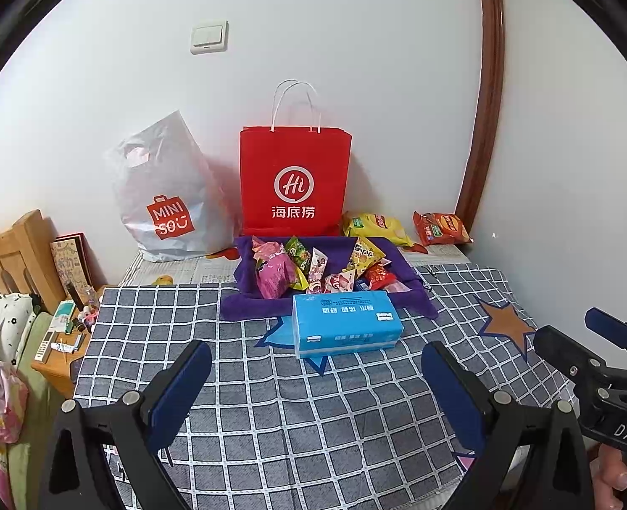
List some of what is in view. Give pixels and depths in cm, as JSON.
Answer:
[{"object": "blue tissue pack", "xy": [346, 324], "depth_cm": 35.0}, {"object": "grey bag", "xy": [169, 195], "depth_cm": 44.6}, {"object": "purple cloth", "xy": [253, 305], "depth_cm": 39.9}, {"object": "red bag", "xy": [296, 179], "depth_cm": 53.4}]

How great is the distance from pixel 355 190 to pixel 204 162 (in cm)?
40.7

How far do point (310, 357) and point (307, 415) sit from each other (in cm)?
9.5

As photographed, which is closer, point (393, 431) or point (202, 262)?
point (393, 431)

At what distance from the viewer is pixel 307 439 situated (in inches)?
9.95

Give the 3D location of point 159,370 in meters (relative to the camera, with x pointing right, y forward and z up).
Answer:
(-0.231, 0.306, -0.167)

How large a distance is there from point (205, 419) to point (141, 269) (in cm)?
39.8

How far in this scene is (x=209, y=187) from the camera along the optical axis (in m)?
0.488

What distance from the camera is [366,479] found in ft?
0.688

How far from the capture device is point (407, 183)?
2.359ft

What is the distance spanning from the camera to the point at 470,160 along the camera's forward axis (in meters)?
0.694

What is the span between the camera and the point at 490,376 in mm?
316

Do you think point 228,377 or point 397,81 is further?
point 397,81

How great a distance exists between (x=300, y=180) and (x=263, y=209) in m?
0.103

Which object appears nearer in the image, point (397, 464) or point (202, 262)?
point (397, 464)

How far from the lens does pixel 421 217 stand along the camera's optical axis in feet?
2.382

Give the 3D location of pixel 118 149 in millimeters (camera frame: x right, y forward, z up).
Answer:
(-372, 359, 209)

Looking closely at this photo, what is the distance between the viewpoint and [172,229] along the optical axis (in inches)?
19.28
